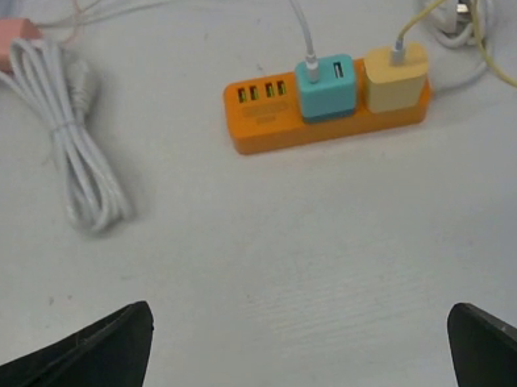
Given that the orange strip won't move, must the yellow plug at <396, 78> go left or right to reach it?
Left
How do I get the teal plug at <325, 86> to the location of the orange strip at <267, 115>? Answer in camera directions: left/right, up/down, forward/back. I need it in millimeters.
Left 42 mm, down 8 mm, forward 44 mm
